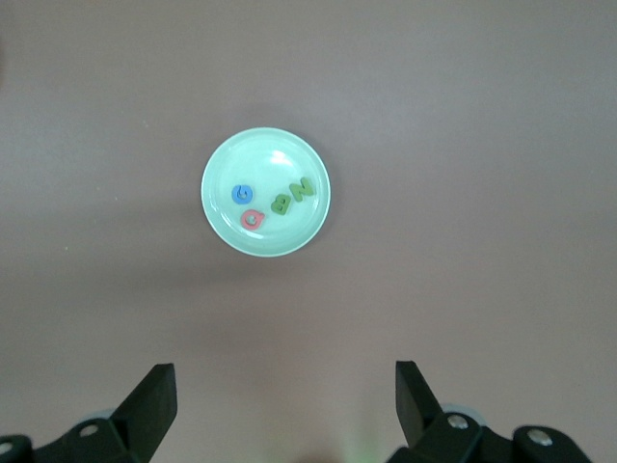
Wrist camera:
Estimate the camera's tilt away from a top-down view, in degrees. 11
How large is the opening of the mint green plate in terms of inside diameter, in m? 0.187
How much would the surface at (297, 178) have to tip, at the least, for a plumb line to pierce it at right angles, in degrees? 5
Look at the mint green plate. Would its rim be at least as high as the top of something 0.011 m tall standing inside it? Yes.
